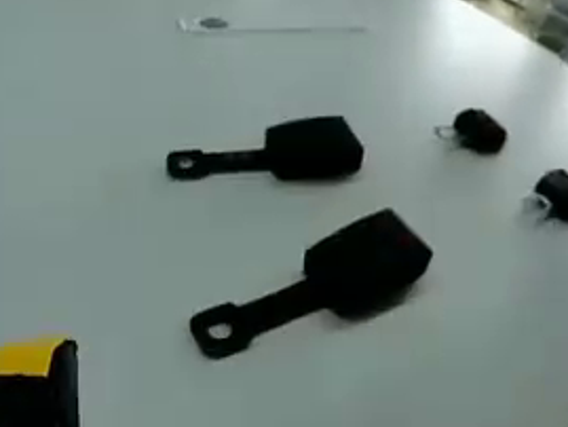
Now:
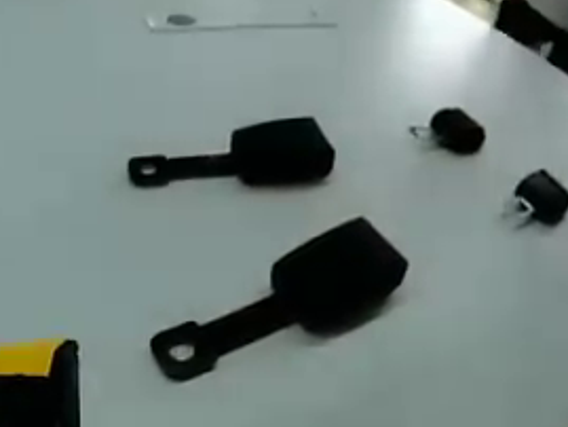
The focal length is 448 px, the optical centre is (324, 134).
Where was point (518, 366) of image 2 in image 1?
[535, 354]
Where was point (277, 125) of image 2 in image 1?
[309, 123]
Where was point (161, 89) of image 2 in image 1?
[195, 89]
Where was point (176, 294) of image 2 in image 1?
[212, 280]
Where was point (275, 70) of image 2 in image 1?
[304, 72]
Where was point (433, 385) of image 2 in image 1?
[454, 369]
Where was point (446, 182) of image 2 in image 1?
[469, 180]
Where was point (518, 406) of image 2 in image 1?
[534, 392]
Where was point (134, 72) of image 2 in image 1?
[168, 73]
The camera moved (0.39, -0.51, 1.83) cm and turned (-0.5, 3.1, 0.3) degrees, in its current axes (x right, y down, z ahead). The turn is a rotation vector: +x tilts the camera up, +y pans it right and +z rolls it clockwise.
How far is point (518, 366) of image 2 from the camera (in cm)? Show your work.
In image 1: (535, 354)
Lens distortion: too large to triangulate
Estimated depth ≈ 25.0 cm
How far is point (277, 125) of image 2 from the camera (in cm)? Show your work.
In image 1: (309, 123)
Lens distortion: small
With the camera's turn undone = (309, 123) rotated by (0.5, -3.1, -0.3) degrees = (285, 119)
Parallax in x = 285 - 277 = 8 px, too small to triangulate
Estimated depth ≈ 35.8 cm
